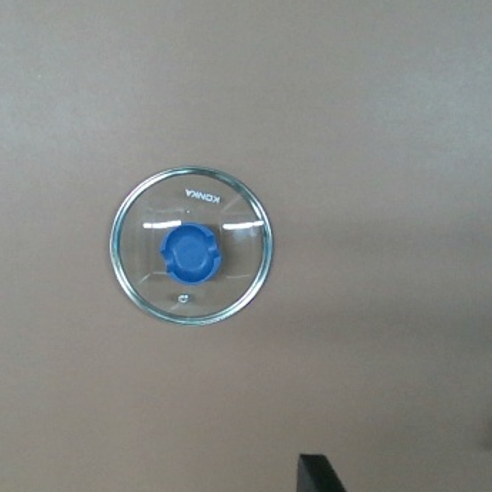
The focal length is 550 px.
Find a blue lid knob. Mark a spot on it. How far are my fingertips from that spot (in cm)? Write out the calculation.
Where the fingertips would meet: at (135, 486), depth ≈ 16.4 cm
Blue lid knob: at (188, 250), depth ≈ 54.8 cm
Forward = object depth - fingertip depth = 54.8 - 16.4 = 38.4 cm
Right of the fingertips ≈ 2.9 cm
Down from the fingertips ≈ -8.9 cm
Straight-line distance = sqrt(forward^2 + right^2 + down^2) = sqrt(38.4^2 + 2.9^2 + (-8.9)^2) = 39.5 cm
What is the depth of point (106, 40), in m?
0.562
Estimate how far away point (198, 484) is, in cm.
65.6
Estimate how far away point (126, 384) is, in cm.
63.5
